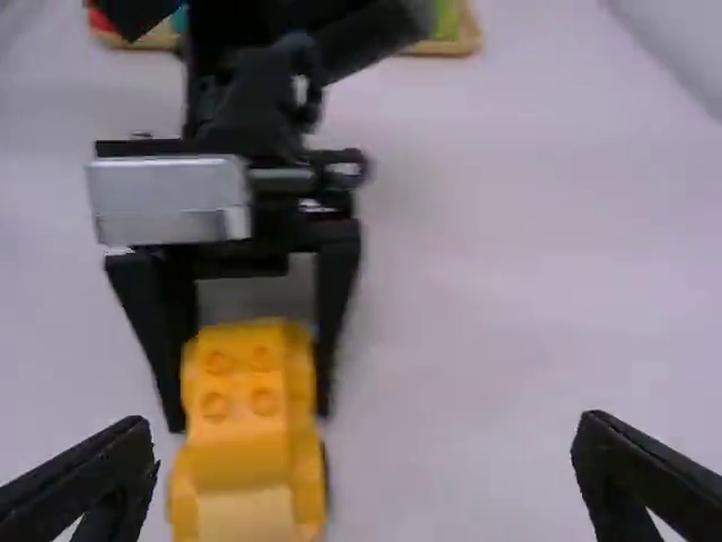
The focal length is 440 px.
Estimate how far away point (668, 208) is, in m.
0.319
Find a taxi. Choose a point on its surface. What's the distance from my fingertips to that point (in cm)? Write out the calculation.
Where the fingertips would meet: pixel (365, 438), depth ≈ 9.5 cm
Taxi: pixel (239, 434), depth ≈ 14.8 cm
Forward = object depth − fingertip depth = 14.8 − 9.5 = 5.3 cm
Right of the fingertips ≈ -4.2 cm
Down from the fingertips ≈ 1.8 cm
Straight-line distance = √(forward² + right² + down²) = √(5.3² + (-4.2)² + 1.8²) = 7.0 cm
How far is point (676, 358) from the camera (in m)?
0.242
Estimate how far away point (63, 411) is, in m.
0.203
